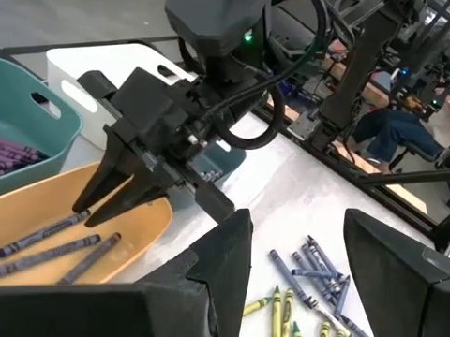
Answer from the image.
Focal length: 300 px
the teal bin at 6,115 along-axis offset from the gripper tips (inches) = 10.3
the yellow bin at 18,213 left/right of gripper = left
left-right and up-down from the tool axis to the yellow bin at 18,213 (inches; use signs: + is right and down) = [-9.2, 2.8]
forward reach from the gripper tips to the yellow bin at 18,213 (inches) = 5.5
